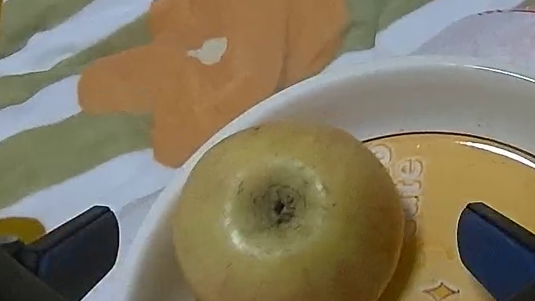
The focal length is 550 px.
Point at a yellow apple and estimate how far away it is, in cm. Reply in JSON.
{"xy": [290, 224], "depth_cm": 14.7}
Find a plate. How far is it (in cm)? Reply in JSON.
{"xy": [456, 132], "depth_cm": 21.1}
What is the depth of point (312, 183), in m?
0.151
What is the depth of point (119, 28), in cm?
61.0
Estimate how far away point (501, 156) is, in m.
0.201
